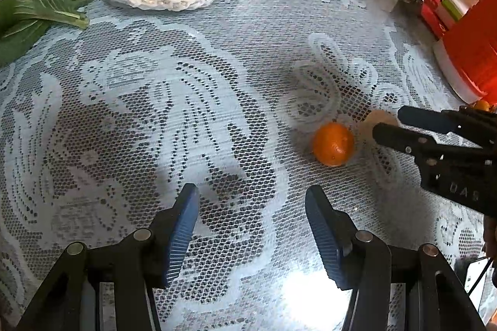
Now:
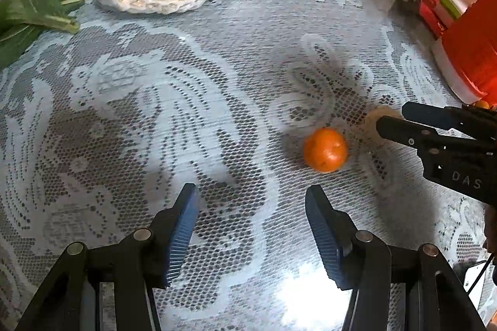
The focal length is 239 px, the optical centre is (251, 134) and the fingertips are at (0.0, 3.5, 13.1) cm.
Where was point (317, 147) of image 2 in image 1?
[324, 141]
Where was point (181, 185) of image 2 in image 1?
[188, 180]
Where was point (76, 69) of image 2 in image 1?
[85, 64]
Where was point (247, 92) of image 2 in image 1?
[257, 88]
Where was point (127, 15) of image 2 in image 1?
[137, 11]
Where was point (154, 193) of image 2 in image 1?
[167, 185]
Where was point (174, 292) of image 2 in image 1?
[184, 285]
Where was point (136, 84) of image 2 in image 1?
[147, 79]
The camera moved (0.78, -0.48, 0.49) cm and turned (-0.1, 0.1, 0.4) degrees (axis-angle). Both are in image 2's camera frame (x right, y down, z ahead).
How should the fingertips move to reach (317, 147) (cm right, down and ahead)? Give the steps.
In image 1: (324, 141)
Lens distortion: small
Without the rotation = (324, 141) rotated by (0.1, -0.1, -0.4) degrees = (324, 140)
Shift in x = 324 − 317 = 7 px, too small to triangulate
Estimated depth ≈ 16.7 cm
Right of the camera = (x − centre x) × depth ÷ focal length = (317 − 251) × 16.7 ÷ 239 = 4.6 cm
Down from the camera = (y − centre y) × depth ÷ focal length = (147 − 134) × 16.7 ÷ 239 = 0.9 cm
Offset = (right, down, depth) − fingertips = (4.6, 0.9, 16.7) − (0.0, 3.5, 13.1) = (4.6, -2.6, 3.6) cm
Would the fingertips close on that exact spot? no
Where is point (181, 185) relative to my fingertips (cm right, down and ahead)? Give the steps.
In image 1: (188, 180)
Lens distortion: too large to triangulate
Estimated depth ≈ 16.4 cm
Right of the camera ≈ -5.1 cm
Down from the camera ≈ 3.6 cm
Offset = (right, down, depth) − fingertips = (-5.1, 3.6, 16.4) − (0.0, 3.5, 13.1) = (-5.1, 0.1, 3.3) cm
Would the fingertips close on that exact spot? no
